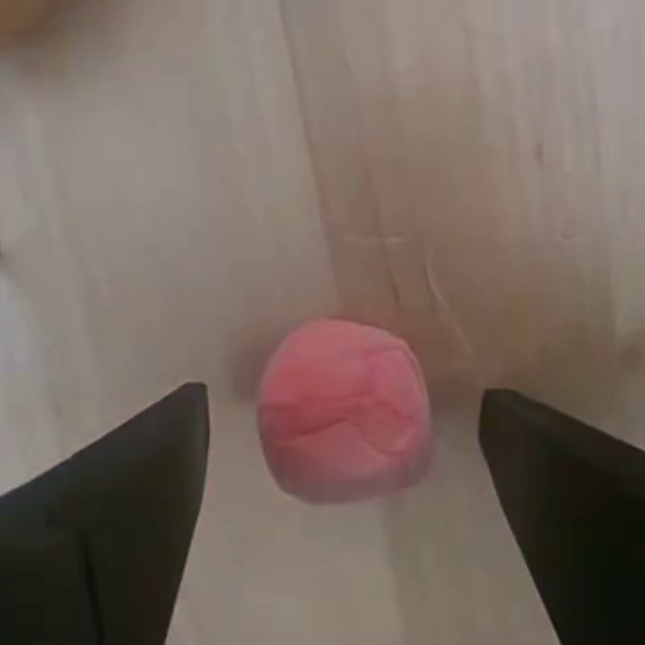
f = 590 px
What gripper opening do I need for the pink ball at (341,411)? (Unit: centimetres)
Approx. 2.6 centimetres
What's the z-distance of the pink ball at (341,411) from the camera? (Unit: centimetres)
Approx. 8.6 centimetres
